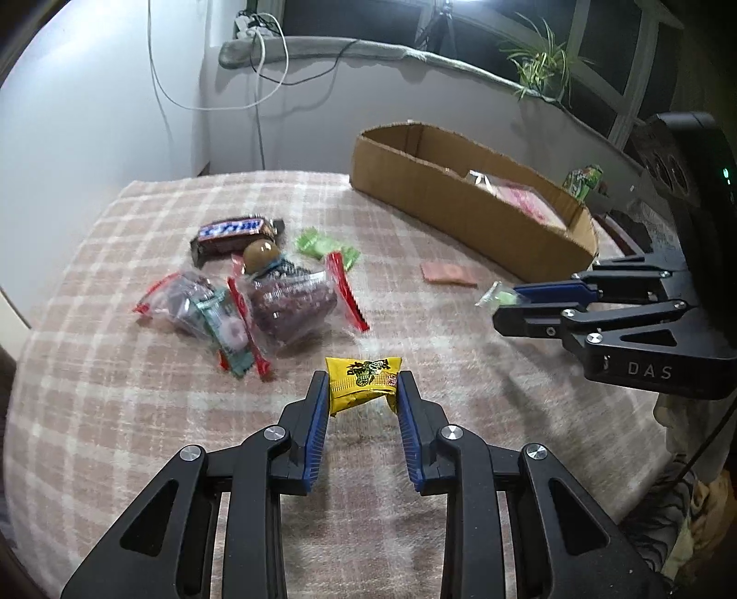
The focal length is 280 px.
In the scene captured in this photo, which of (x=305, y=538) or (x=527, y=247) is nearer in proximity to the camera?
(x=305, y=538)

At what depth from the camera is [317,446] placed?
0.08m

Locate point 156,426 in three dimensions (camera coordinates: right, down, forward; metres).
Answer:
(-0.110, 0.064, 0.111)

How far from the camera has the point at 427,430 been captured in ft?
0.27

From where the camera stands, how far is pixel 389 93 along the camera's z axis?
0.53 m

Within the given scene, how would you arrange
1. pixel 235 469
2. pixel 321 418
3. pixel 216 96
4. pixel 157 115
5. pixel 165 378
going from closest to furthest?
1. pixel 235 469
2. pixel 321 418
3. pixel 165 378
4. pixel 157 115
5. pixel 216 96

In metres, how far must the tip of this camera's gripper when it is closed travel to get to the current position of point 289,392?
0.04

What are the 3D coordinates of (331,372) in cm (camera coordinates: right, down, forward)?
(-1.4, 2.8, 11.9)

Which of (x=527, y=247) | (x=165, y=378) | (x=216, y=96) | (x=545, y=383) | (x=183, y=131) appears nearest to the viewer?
(x=165, y=378)

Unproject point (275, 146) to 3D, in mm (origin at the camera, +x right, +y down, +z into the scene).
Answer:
(-220, -401, 603)

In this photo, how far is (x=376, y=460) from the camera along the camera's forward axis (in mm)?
124

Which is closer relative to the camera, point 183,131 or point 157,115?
point 157,115

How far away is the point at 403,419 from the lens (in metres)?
0.10

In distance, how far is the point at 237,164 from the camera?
2.039ft

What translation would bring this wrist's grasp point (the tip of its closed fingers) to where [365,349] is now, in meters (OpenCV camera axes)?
(0.001, -0.009, 0.036)

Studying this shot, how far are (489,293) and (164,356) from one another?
0.20 meters

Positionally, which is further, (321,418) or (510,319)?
(510,319)

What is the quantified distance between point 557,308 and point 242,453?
15.0 centimetres

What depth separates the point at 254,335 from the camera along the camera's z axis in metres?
0.14

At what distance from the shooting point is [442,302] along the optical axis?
0.20m

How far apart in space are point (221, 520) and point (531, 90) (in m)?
0.95

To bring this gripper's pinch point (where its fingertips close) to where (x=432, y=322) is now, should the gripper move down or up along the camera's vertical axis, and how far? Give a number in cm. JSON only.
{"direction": "up", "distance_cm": 2.4}

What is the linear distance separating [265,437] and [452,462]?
55mm

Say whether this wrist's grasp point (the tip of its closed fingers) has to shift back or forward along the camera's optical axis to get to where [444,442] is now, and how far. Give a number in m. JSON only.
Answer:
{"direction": "back", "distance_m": 0.057}

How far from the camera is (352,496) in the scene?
0.364ft

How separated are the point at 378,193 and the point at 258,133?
0.51 metres

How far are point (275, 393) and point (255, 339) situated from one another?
0.03 m
